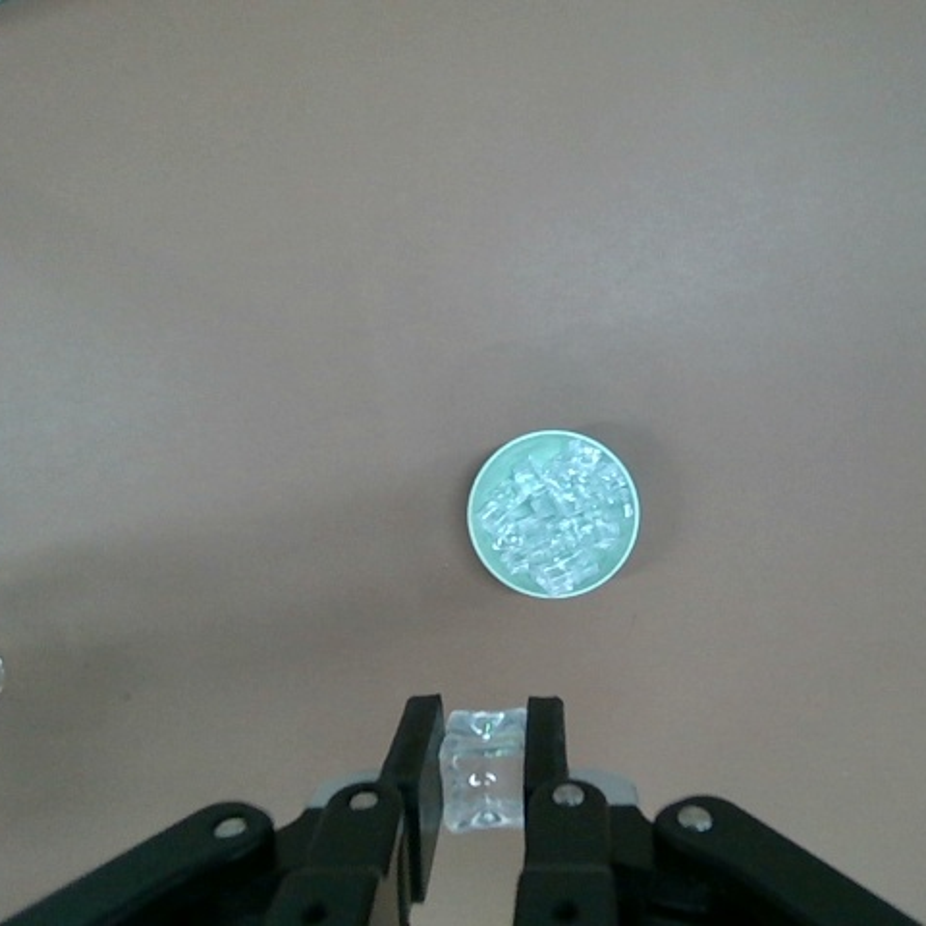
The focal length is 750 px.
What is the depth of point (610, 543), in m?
0.588
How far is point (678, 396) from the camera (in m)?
0.618
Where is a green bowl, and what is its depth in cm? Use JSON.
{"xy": [539, 444], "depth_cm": 58.4}
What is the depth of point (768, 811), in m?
0.669
